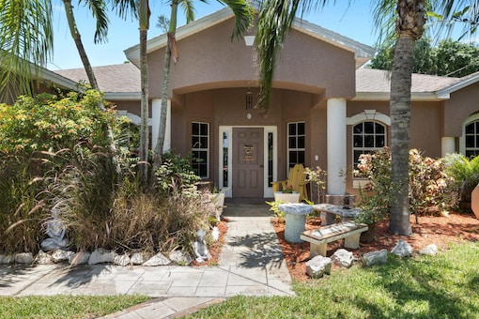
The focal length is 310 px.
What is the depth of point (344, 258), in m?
4.506
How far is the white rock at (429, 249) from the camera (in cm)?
480.1
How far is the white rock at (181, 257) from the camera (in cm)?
474.6
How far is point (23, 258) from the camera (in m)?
4.633
